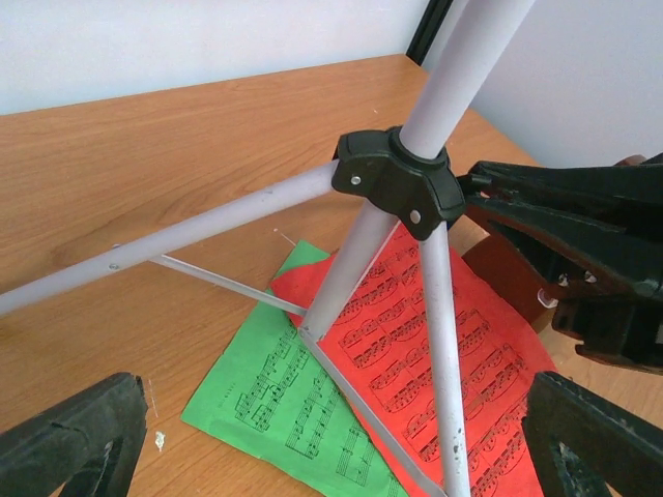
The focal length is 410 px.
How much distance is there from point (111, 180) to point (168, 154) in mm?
69

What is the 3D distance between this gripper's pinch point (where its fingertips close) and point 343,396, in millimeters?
261

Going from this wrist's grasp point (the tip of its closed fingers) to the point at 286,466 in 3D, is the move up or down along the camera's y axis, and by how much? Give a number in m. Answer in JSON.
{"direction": "down", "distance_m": 0.125}

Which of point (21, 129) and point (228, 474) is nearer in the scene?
point (228, 474)

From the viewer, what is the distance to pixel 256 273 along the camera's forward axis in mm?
392

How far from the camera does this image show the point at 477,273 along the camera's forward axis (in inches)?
17.19

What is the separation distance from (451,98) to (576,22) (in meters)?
0.640

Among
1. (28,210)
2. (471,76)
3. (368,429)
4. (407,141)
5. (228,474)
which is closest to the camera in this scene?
(471,76)

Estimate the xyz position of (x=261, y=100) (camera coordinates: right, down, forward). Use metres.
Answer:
(-0.092, -0.206, 0.559)

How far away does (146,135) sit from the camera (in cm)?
45.8

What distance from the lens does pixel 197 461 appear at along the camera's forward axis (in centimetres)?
28.4

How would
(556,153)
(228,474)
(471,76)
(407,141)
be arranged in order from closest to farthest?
(471,76) → (407,141) → (228,474) → (556,153)

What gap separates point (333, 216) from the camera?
46.7 centimetres

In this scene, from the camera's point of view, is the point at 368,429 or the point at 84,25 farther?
the point at 84,25

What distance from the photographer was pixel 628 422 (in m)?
0.065

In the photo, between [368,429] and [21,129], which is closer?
[368,429]

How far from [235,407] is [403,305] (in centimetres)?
19.1

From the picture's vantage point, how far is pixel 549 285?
20.0 centimetres

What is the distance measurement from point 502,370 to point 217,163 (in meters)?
0.376

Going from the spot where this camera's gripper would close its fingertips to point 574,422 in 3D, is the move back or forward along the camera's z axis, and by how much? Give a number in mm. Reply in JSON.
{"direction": "back", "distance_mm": 21}

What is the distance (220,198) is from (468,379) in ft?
1.022

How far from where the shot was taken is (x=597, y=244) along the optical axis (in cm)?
15.8

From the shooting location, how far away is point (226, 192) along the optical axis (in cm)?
44.2

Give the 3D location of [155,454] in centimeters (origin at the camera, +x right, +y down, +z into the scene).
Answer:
(-12.0, 14.3, 28.0)

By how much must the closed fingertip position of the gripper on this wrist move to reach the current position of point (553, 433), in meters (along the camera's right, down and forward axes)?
(0.045, 0.003, -0.013)

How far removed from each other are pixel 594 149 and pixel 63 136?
747 mm

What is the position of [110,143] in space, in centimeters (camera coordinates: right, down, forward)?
(-23.6, -11.5, 43.6)
